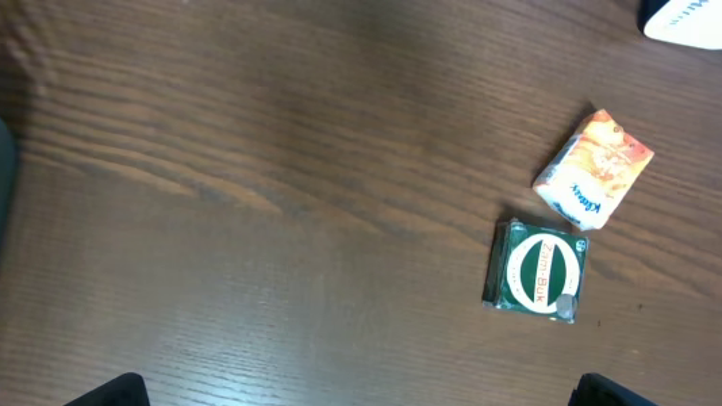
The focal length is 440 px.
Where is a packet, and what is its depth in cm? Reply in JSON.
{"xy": [595, 168], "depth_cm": 31.6}
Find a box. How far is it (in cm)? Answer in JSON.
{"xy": [538, 271], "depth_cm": 31.0}
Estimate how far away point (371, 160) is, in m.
0.324
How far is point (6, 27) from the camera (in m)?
0.296
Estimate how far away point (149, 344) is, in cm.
29.7
